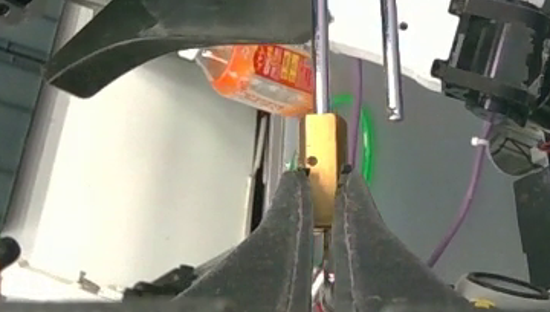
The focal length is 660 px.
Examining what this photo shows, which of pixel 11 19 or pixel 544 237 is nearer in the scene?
pixel 11 19

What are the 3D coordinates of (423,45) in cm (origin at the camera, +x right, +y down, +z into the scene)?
(10.5, -7.8, 45.6)

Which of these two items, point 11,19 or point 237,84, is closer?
point 11,19

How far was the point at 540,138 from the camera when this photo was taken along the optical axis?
21.48 inches

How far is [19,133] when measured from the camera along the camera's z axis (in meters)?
2.253

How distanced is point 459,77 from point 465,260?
0.221 meters

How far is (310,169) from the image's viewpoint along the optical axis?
14.6cm

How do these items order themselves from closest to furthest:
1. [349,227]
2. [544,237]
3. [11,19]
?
[349,227]
[11,19]
[544,237]

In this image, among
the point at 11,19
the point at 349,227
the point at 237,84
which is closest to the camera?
the point at 349,227

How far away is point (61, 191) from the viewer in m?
2.260

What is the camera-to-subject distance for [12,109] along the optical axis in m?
2.273

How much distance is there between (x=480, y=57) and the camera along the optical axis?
44.1cm

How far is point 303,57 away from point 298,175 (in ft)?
2.473

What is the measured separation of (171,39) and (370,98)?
60.5 cm

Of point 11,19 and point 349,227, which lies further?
point 11,19

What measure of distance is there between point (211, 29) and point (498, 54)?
28.0cm

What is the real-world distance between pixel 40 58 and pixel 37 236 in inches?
24.48

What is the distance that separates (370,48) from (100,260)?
6.310 feet

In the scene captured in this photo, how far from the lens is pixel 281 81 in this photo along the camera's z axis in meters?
0.860

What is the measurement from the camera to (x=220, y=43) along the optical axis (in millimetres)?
217

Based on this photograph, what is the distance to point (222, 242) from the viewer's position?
2.483 m

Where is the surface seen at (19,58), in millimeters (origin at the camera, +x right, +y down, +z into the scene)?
(-875, -339, 2342)

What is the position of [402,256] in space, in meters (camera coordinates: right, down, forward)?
(0.018, 0.014, 0.094)
